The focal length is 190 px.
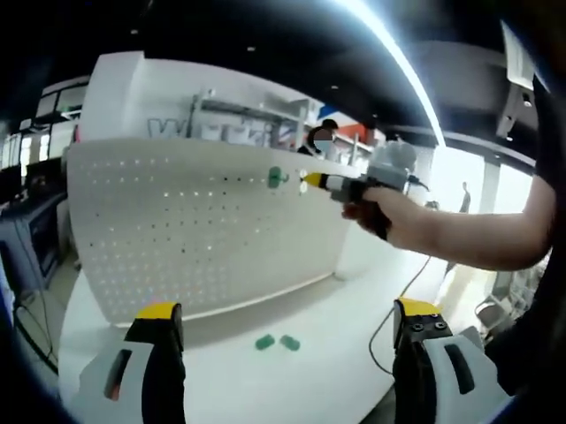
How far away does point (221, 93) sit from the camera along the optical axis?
2.262m

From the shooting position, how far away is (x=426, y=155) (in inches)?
161.85

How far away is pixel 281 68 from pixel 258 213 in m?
2.982

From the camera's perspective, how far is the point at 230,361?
0.863 feet

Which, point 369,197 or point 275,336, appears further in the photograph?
point 275,336

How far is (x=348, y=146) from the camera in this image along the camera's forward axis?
3.679 meters

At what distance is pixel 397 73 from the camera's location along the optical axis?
1911 millimetres

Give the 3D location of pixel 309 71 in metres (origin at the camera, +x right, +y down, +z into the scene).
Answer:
(0.383, -2.296, 2.321)

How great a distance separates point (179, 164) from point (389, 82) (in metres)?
3.490

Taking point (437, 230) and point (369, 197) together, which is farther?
point (369, 197)

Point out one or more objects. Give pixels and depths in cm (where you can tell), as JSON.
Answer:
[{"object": "worktop", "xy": [229, 380]}, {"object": "green hook already mounted", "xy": [278, 176], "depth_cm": 37.5}, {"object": "white pegboard", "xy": [204, 230], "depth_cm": 31.3}]

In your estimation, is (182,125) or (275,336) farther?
(182,125)

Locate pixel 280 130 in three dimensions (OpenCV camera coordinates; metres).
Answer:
(-0.083, -1.424, 2.910)

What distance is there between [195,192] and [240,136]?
206.4 cm

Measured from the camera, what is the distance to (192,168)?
0.268m

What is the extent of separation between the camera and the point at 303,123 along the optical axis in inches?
100.53

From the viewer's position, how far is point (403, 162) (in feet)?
0.726

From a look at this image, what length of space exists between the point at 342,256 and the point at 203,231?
0.627 meters
